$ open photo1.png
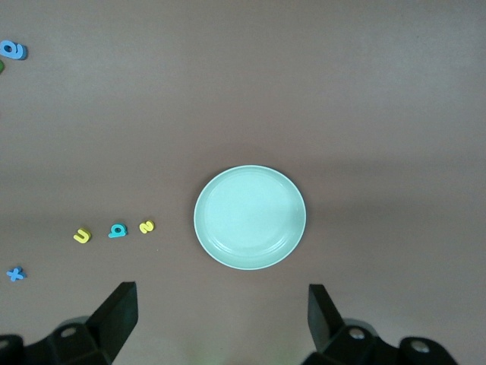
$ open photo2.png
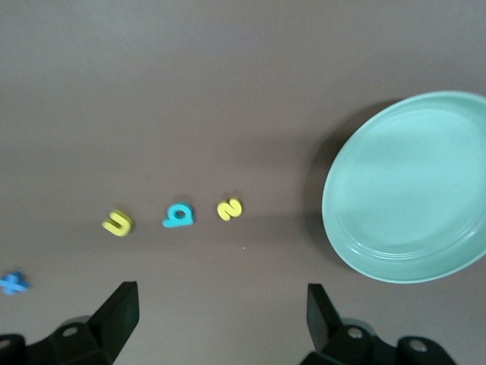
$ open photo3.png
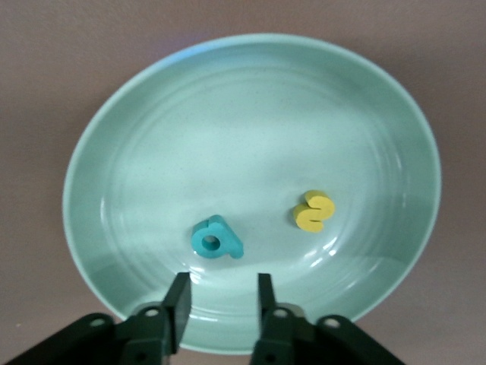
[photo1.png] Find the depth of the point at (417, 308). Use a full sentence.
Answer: In camera coordinates, the point at (417, 308) has a depth of 0.61 m.
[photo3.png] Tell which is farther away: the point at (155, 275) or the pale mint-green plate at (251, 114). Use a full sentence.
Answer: Depth comparison of the point at (155, 275) and the pale mint-green plate at (251, 114): the farther is the point at (155, 275).
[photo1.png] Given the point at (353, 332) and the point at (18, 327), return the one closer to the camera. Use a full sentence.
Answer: Looking at the point at (353, 332) and the point at (18, 327), the camera sits closer to the point at (353, 332).
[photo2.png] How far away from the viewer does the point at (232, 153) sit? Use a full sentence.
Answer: From the lens, the point at (232, 153) is about 0.29 m away.
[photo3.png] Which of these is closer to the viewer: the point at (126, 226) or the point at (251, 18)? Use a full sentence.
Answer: Of the two, the point at (126, 226) and the point at (251, 18), the one nearest the camera is the point at (251, 18).
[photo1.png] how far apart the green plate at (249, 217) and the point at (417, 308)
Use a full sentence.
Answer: Between the green plate at (249, 217) and the point at (417, 308), the distance is 0.41 m.
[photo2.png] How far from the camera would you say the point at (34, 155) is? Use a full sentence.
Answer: From the lens, the point at (34, 155) is about 0.29 m away.
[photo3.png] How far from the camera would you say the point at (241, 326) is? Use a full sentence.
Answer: The image puts the point at (241, 326) at a depth of 0.21 m.
